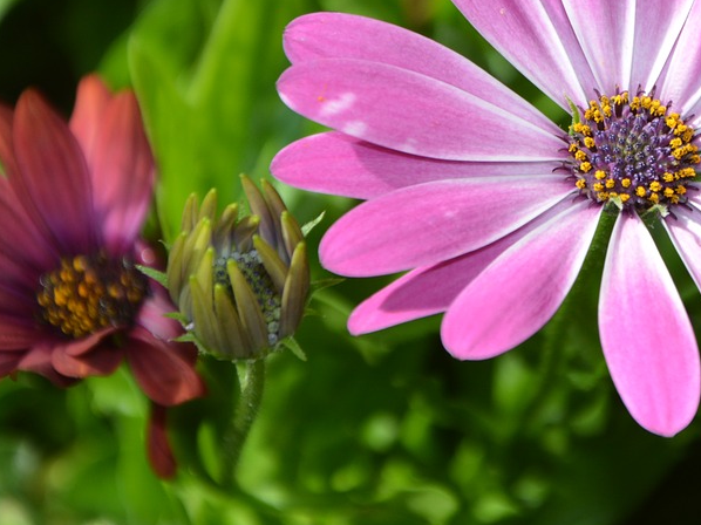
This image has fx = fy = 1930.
Question: Jaw opening for the flower disc floret near (x=632, y=152)?
a: 60 mm
b: 28 mm
c: 128 mm
d: 13 mm
Answer: d

